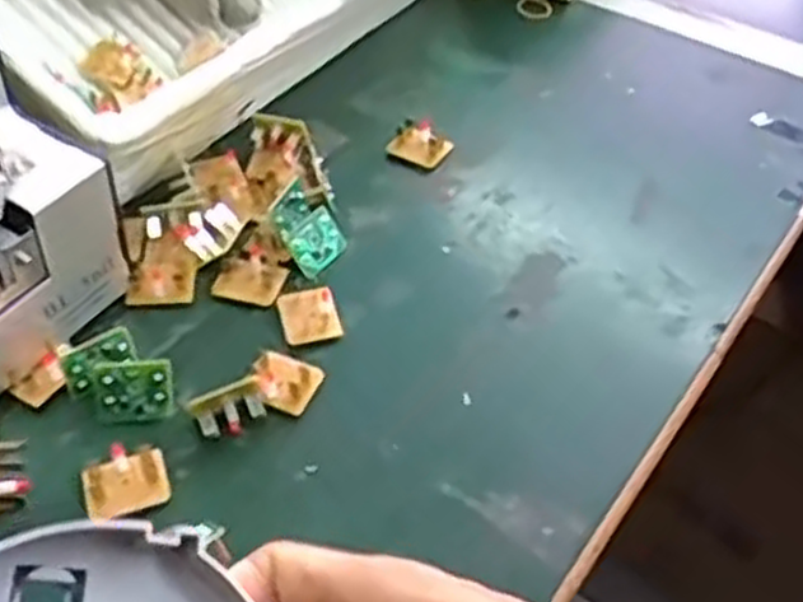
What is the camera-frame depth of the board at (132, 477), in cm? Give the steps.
Opposite edges: (81, 485), (171, 485)
Physical size across the view ≈ 3.5 cm
Apparent size = 171 - 81 = 90 px
Focal length ≈ 990 px
Depth = focal length * physical size / apparent size = 990 * 3.5 / 90 = 38.5 cm
